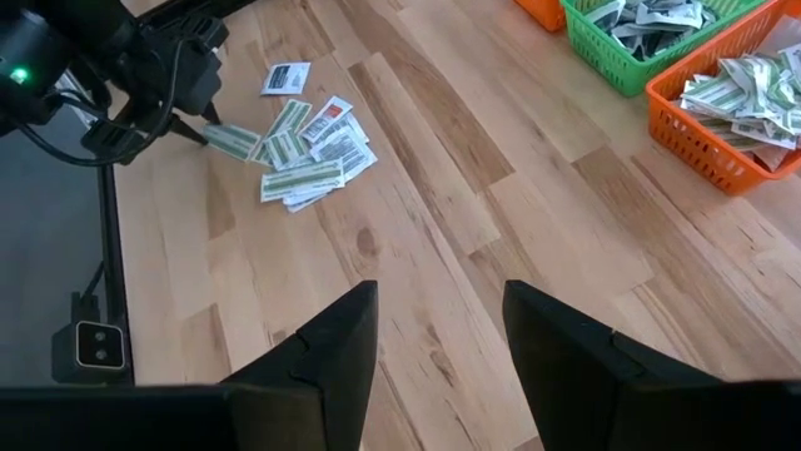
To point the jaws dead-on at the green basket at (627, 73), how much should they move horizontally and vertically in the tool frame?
right 18.0 centimetres, then up 5.7 centimetres
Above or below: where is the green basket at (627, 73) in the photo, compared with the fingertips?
above
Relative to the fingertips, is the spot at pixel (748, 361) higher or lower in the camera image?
lower
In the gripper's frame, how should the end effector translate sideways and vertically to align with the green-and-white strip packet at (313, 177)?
left 10.8 centimetres, then down 4.4 centimetres
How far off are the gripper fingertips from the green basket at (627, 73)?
33.5 centimetres
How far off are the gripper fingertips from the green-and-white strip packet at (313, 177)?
33.1 centimetres
